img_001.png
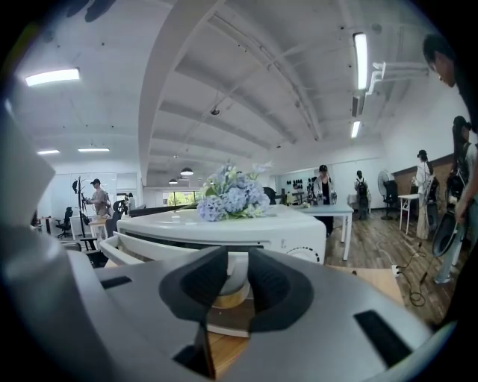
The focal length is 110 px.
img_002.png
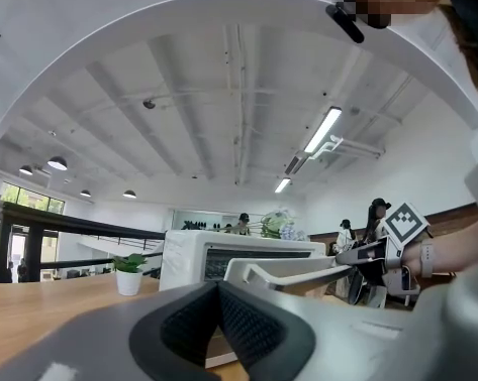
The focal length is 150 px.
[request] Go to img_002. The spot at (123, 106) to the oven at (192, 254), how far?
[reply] 4.26 m
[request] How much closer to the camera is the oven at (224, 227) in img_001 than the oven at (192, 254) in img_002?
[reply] 0.06 m
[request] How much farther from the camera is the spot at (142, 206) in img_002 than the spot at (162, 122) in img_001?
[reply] 2.86 m
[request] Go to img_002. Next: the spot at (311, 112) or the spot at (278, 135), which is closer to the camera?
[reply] the spot at (311, 112)
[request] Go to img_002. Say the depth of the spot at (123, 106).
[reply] 2.81 m
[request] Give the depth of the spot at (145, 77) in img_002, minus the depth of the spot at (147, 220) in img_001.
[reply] 2.07 m
